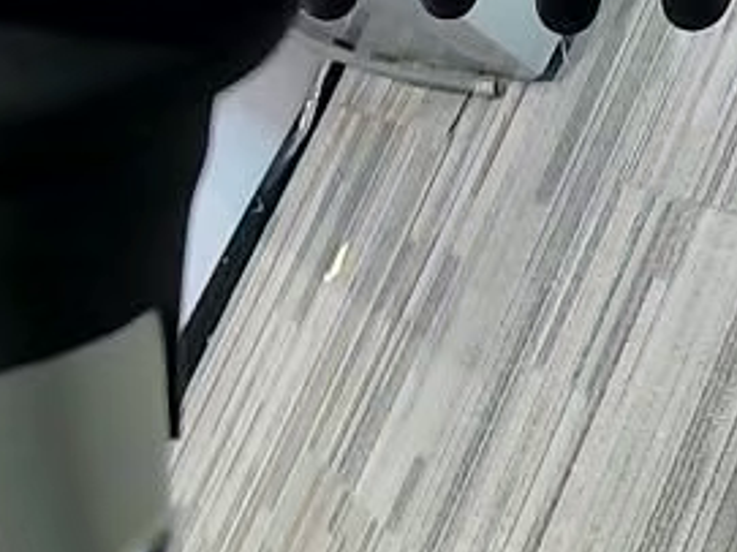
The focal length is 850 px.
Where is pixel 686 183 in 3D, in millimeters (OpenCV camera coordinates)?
(316, -91, 816)

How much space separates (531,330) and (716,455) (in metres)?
0.260

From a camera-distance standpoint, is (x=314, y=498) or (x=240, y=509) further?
(x=240, y=509)

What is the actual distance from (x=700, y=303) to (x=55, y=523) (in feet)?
2.501

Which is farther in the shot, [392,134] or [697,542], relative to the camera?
[392,134]

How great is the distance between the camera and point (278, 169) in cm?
142.7

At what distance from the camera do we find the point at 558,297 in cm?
90.0

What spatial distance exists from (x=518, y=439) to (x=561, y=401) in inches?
2.60

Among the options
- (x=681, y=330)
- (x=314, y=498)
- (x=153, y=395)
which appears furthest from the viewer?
(x=314, y=498)

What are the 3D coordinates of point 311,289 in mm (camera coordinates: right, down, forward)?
(-81, 18, 1298)

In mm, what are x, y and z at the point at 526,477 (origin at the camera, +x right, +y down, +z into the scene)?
(158, 200, 858)

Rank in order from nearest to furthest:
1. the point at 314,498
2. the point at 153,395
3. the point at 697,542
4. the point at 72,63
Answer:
1. the point at 72,63
2. the point at 153,395
3. the point at 697,542
4. the point at 314,498

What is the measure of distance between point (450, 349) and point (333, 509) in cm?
25.0

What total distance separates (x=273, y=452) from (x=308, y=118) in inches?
21.04

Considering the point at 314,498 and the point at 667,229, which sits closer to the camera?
the point at 667,229

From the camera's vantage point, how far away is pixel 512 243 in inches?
38.66

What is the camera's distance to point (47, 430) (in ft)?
0.215

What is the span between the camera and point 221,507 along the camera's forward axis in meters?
1.291

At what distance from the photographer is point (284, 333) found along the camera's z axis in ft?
4.322

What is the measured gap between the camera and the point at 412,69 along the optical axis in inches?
47.36

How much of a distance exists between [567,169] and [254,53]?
0.924 m

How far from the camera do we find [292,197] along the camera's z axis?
1435 mm

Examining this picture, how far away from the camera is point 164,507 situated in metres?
0.085
